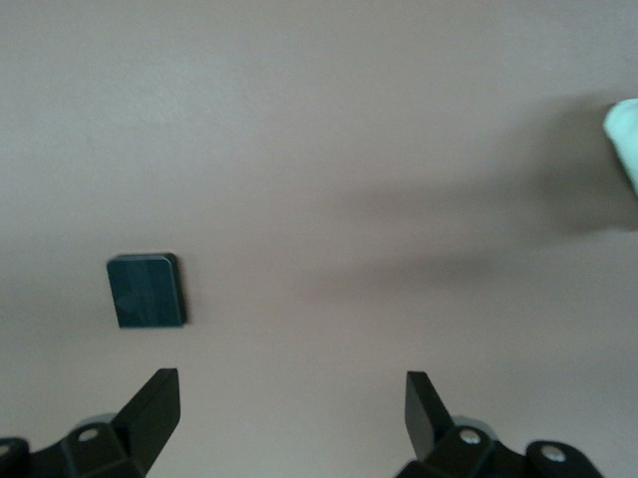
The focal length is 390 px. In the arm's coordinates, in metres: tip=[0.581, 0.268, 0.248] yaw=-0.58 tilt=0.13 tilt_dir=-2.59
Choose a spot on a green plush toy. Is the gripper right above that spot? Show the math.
Green plush toy: at (621, 121)
Spot straight below the gripper: (321, 242)
Error right in the image ≈ 0.268 m
Error up in the image ≈ 0.115 m
Image right, in the arm's axes = (cos(yaw), sin(yaw)) = (cos(-0.58), sin(-0.58)) = (0.836, -0.548)
Image up, in the arm's axes = (-sin(yaw), cos(yaw)) = (0.548, 0.836)
Move = error right * image right + error up * image up = 0.268 * (0.836, -0.548) + 0.115 * (0.548, 0.836) = (0.287, -0.051) m
Target = tip + move = (0.581, 0.268) + (0.287, -0.051) = (0.868, 0.217) m
Distance to move = sqrt(0.287^2 + (-0.051)^2) = 0.291 m
Lined up (within 0.02 m)? 0.291 >= 0.02, so no
